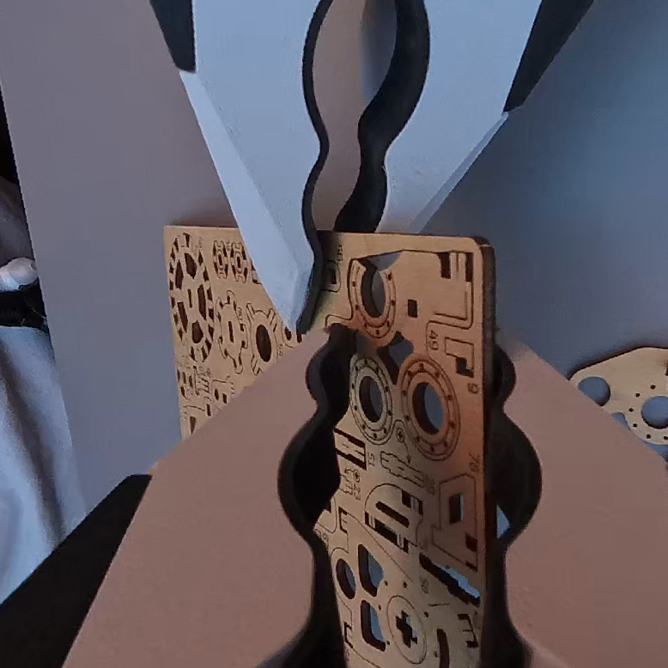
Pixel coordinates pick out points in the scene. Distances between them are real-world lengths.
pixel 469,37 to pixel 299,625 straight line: 10.5 cm
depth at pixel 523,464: 9.4 cm
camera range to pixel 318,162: 13.6 cm
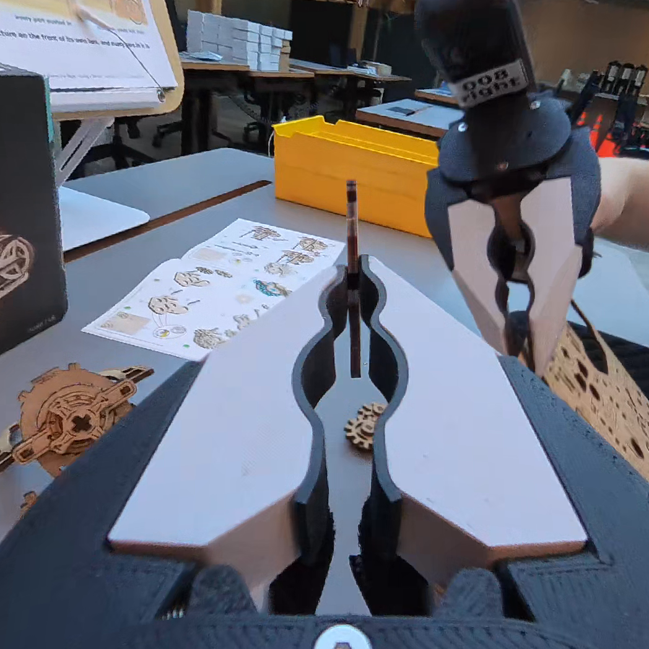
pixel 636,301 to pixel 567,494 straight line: 65.2 cm
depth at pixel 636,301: 60.3 cm
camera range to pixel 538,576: 6.0 cm
